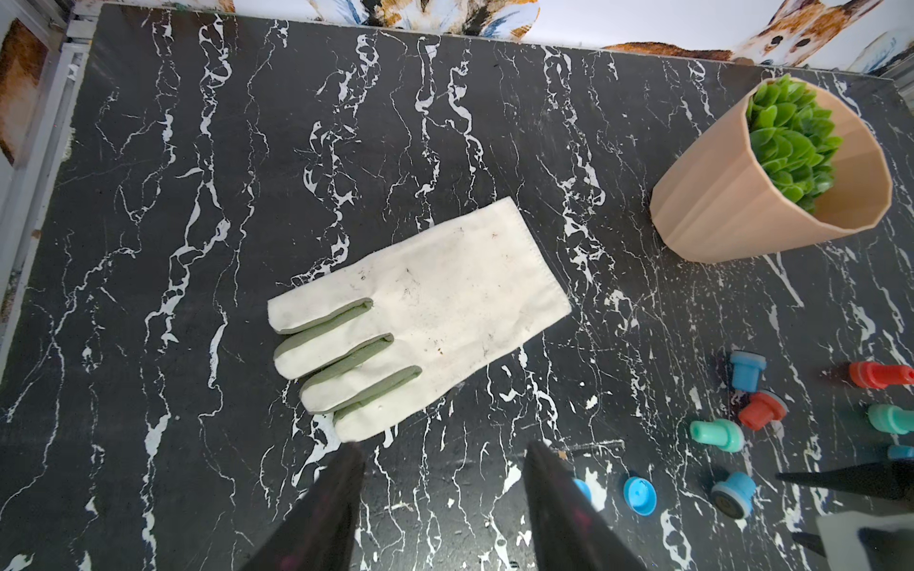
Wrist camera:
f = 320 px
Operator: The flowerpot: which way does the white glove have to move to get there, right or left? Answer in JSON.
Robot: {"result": "right"}
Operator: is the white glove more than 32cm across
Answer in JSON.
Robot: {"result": false}
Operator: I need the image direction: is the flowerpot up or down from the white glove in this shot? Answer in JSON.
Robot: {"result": "up"}
